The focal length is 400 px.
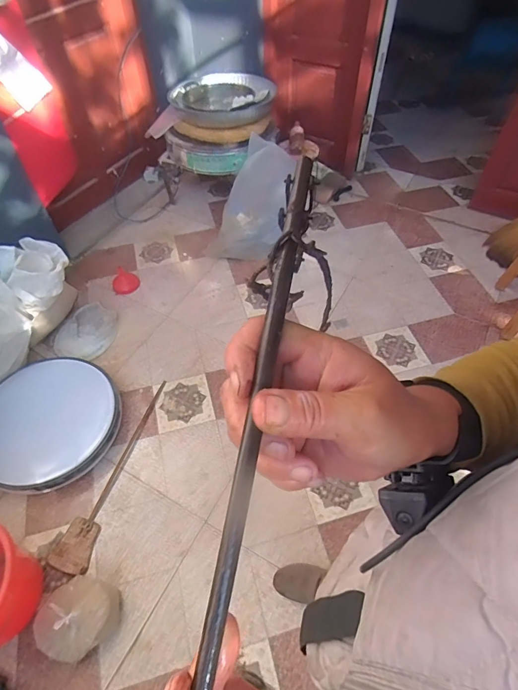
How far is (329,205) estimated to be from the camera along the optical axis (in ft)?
7.241

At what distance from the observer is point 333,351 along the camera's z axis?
19.7cm

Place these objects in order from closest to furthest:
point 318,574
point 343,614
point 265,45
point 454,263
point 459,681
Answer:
point 459,681 < point 343,614 < point 318,574 < point 454,263 < point 265,45

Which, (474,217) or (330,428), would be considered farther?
(474,217)

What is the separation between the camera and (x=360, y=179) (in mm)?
2357

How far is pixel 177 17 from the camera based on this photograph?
2.029 m

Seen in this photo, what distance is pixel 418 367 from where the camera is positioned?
5.146 ft

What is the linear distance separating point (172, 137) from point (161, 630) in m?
1.979

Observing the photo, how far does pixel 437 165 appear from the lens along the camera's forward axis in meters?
2.479

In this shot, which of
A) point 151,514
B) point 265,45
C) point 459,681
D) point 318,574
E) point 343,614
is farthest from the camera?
point 265,45

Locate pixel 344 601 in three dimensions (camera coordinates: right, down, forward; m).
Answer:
(0.072, 0.216, 0.334)

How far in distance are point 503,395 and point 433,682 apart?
0.178 m

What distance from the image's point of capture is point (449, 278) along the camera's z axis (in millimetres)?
1859

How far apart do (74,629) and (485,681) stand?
114.8cm

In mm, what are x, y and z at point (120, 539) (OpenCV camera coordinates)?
(-416, 586, 1193)

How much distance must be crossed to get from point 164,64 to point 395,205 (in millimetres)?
1456

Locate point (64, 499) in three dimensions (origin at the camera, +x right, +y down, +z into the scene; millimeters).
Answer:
(-625, 496, 1272)

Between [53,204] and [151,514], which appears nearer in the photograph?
[151,514]

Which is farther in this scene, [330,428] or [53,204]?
[53,204]

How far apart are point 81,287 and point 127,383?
0.631 meters

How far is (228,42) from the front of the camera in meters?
2.163

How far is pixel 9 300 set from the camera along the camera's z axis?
141.9 cm

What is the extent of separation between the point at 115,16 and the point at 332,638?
98.51 inches
